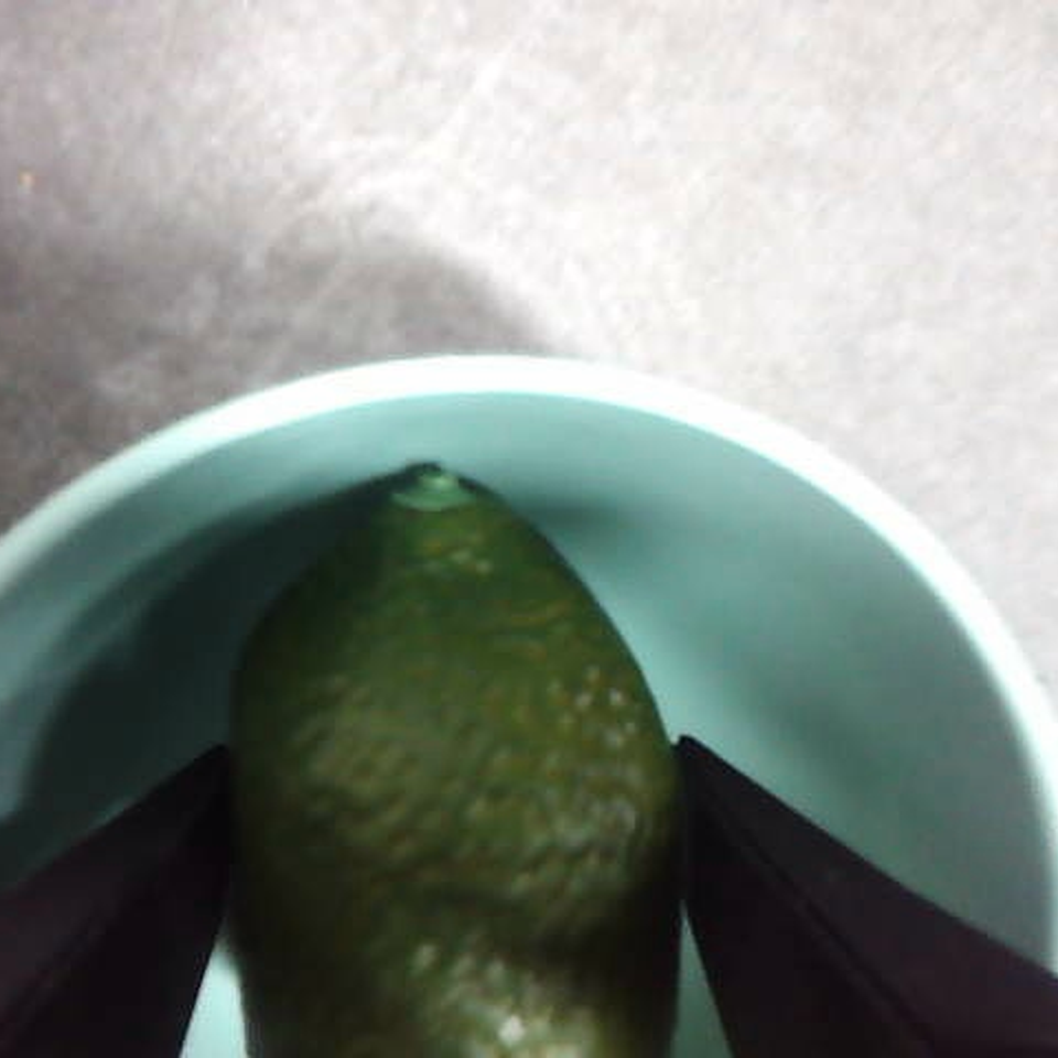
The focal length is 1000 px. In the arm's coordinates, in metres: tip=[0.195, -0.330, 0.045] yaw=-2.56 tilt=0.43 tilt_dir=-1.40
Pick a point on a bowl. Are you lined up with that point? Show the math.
Bowl: pixel (801, 627)
Where the gripper would land: (465, 770)
Error right in the image ≈ 0.037 m
Error up in the image ≈ 0.018 m
Image right, in the arm's axes = (cos(yaw), sin(yaw)) = (cos(-2.56), sin(-2.56)) = (-0.836, -0.549)
Image up, in the arm's axes = (-sin(yaw), cos(yaw)) = (0.549, -0.836)
Move = error right × image right + error up × image up = 0.037 × (-0.836, -0.549) + 0.018 × (0.549, -0.836) = (-0.021, -0.035) m
Goal = tip + move = (0.195, -0.330) + (-0.021, -0.035) = (0.174, -0.365) m
Length of the move = √((-0.021)² + (-0.035)²) = 0.041 m
Lined up (within 0.02 m)? 0.041 ≥ 0.02, so no
